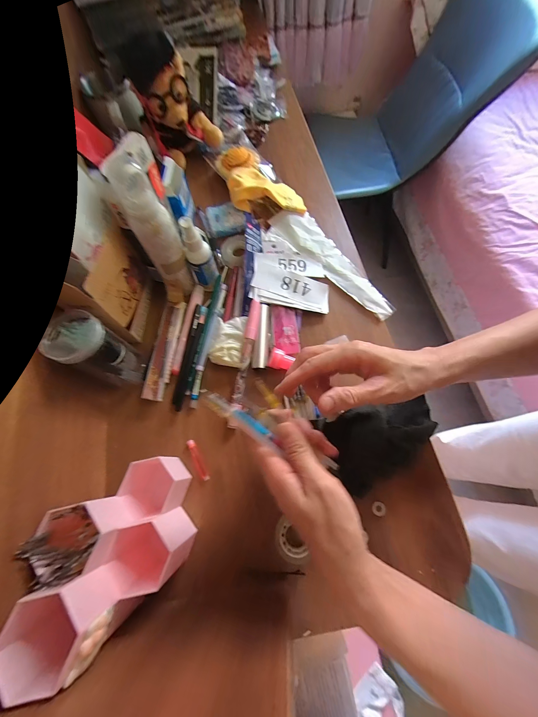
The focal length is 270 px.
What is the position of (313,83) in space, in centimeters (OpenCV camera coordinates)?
(18.0, -111.5, 107.5)

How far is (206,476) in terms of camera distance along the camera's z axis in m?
0.322

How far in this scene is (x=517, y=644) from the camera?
0.651 ft

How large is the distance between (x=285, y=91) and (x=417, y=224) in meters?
0.803

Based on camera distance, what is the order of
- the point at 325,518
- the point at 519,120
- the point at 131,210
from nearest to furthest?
the point at 325,518
the point at 131,210
the point at 519,120

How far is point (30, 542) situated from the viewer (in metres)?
0.219

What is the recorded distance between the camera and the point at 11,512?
0.222 meters

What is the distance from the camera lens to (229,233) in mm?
452

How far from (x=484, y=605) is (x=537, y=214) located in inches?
46.70

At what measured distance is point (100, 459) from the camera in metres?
0.325

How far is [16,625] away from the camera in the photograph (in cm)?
20.3

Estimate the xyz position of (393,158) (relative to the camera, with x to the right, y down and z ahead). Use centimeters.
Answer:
(47.7, -76.9, 102.0)

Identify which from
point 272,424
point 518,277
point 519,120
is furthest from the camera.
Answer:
point 519,120

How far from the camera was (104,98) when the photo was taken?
19.46 inches

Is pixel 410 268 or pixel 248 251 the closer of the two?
pixel 248 251

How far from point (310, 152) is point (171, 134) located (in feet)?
0.875

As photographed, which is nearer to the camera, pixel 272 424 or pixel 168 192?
pixel 272 424

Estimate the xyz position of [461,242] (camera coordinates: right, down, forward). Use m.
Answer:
(0.668, -0.401, 0.919)

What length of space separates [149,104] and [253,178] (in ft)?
0.643

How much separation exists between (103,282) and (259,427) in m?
0.244

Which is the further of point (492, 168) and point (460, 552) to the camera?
point (492, 168)

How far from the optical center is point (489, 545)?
52.4 cm

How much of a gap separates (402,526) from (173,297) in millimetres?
413
